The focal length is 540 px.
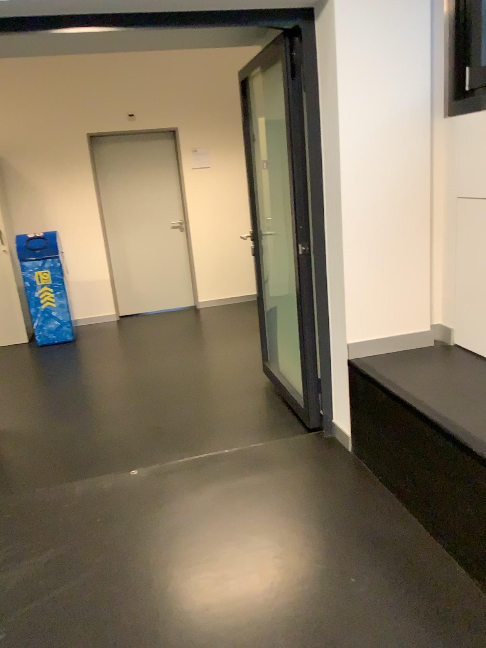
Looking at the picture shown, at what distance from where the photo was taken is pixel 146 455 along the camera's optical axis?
287cm

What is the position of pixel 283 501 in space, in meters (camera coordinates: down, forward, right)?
(0.80, 2.32, 0.18)

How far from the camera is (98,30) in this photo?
82.2 inches

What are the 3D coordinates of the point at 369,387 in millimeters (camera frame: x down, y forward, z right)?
(312, 2377, 566)

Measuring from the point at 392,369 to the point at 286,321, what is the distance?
1146 millimetres

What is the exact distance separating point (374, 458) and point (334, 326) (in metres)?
0.64

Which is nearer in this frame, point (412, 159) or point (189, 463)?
point (412, 159)

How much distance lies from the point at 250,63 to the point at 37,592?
2920 mm

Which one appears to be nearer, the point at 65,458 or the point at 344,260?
the point at 344,260

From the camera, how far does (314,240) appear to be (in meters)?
2.64

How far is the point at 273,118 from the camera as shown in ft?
10.2

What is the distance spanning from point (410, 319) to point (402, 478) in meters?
0.81

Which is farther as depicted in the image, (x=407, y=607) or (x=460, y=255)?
(x=460, y=255)

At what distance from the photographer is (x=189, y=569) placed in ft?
6.45

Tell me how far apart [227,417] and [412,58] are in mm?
2141

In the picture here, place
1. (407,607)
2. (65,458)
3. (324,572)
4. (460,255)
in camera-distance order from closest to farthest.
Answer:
1. (407,607)
2. (324,572)
3. (460,255)
4. (65,458)

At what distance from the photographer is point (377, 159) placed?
93.0 inches

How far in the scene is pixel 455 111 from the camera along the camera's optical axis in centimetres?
243

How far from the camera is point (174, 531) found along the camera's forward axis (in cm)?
218

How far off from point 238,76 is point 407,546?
281 centimetres

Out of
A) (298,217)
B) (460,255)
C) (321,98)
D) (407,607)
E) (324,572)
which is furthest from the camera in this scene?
(298,217)

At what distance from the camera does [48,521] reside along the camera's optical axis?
7.64 feet

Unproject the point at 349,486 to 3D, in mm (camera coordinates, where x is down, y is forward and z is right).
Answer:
(750, 2379, 477)
